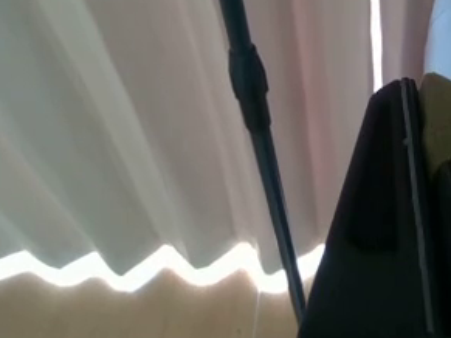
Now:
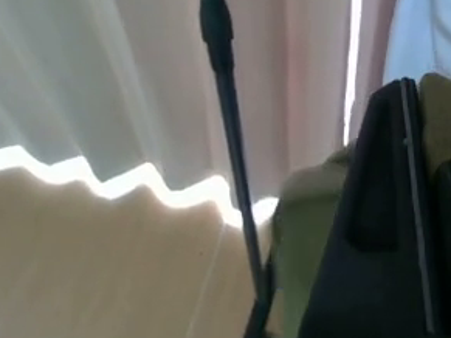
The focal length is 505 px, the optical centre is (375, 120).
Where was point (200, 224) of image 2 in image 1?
[233, 298]
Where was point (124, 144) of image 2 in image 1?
[139, 228]
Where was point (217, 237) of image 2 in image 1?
[254, 309]
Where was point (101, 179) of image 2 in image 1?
[119, 272]
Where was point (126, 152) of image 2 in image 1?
[142, 237]
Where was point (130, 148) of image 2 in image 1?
[146, 230]
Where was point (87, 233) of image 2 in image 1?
[112, 331]
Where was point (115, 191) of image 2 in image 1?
[136, 282]
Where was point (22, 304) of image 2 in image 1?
out of view
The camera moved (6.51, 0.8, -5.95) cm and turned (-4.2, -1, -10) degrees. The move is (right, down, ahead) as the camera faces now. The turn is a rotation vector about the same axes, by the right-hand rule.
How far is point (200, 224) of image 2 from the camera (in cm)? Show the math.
Same point in image 1: (233, 298)
Lens distortion: small
With the camera's turn undone = (233, 298) rotated by (4.2, 1, 10) degrees = (220, 231)
Disparity in x = 220 - 200 = 20 px
Pixels from centre = 220 - 375 = -155 px
Depth = (focal length * move right - pixels from centre * move ahead) / disparity = (505 * 6.51 - (-155) * (-5.95)) / 20 = (3287.55 - 922.25) / 20 = 2365.3 / 20 = 118.3 cm
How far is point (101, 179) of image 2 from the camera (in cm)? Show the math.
Same point in image 1: (119, 272)
Lens distortion: small
With the camera's turn undone = (119, 272) rotated by (4.2, 1, 10) degrees = (115, 187)
Disparity in x = 115 - 101 = 14 px
Pixels from centre = 115 - 375 = -260 px
Depth = (focal length * move right - pixels from centre * move ahead) / disparity = (505 * 6.51 - (-260) * (-5.95)) / 14 = (3287.55 - 1547) / 14 = 1740.55 / 14 = 124.3 cm
